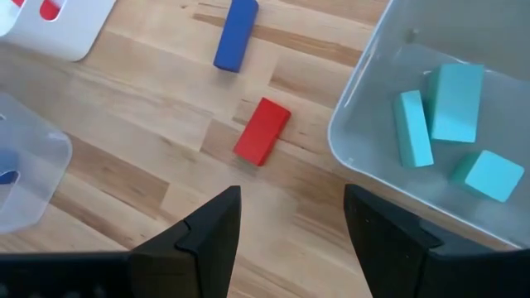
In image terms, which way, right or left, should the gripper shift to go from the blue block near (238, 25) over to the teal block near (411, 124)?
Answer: right
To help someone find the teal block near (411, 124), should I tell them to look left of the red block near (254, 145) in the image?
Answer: no
